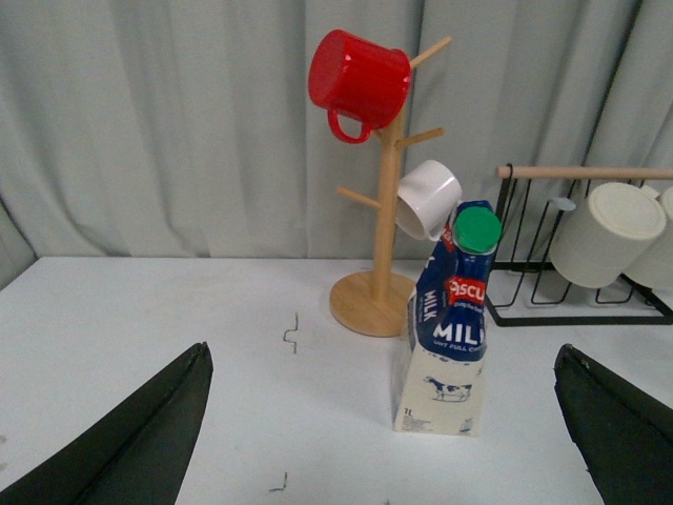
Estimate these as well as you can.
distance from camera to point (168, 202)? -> 0.554 meters
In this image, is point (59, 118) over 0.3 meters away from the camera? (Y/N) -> Y
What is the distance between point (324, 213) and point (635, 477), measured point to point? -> 0.496 meters
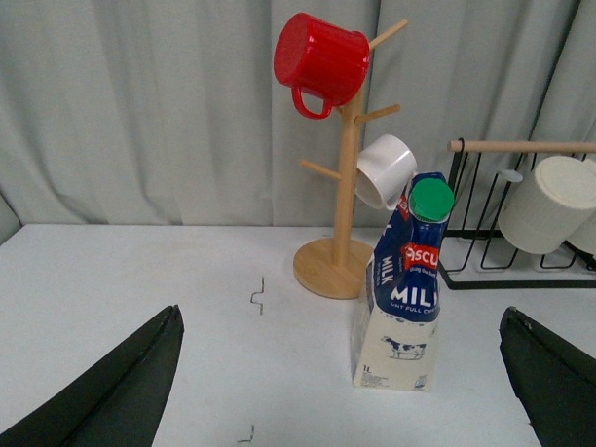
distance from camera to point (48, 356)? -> 0.396 meters
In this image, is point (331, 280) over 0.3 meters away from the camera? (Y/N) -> Y
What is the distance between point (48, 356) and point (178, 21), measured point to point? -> 0.384 meters
